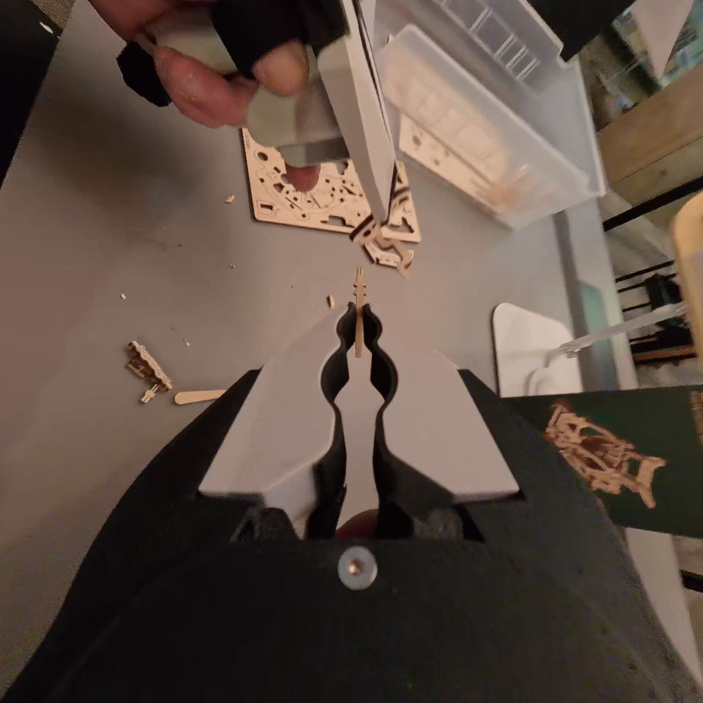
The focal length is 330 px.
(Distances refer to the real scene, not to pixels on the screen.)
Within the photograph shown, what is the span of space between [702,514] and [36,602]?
35.4 centimetres

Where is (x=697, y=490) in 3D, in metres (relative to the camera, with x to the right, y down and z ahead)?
(0.215, 0.086, 0.203)

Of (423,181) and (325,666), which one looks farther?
(423,181)

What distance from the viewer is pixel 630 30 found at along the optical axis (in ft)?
11.578

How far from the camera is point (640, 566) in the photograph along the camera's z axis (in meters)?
0.419

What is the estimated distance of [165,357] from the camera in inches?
7.73

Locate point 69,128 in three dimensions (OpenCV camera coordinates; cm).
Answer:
(-16.4, -13.1, 19.4)

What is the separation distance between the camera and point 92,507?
0.168 m

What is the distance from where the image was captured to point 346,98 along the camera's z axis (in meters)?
0.125

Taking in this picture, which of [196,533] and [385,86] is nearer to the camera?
[196,533]

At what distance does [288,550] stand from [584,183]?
17.11 inches

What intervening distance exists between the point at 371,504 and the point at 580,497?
0.201m

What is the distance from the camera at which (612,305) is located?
555mm

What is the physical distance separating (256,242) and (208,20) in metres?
0.117

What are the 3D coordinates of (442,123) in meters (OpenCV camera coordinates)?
(0.084, -0.209, 0.292)

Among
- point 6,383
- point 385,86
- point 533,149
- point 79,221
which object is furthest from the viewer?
point 533,149

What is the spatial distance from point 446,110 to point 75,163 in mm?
277

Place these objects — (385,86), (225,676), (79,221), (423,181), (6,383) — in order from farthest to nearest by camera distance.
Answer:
(423,181) → (385,86) → (79,221) → (6,383) → (225,676)

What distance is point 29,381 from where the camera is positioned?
165 millimetres

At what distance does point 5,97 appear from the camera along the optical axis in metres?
0.183

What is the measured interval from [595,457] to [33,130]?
413mm

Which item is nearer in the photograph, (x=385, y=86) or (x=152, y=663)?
(x=152, y=663)

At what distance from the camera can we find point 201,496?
2.56 inches
